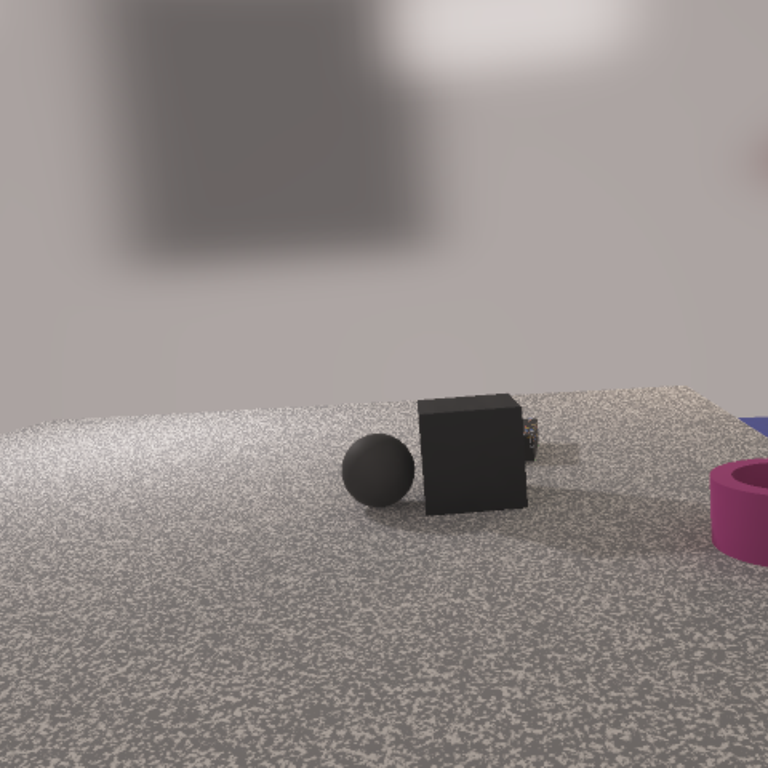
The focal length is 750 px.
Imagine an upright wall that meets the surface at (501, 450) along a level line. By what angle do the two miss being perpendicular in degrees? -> 90°.
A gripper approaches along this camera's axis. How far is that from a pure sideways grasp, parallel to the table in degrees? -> 7°.
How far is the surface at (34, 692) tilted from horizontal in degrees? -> 0°.
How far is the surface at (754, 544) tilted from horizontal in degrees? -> 90°.
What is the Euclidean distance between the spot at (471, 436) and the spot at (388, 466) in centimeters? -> 8 cm.
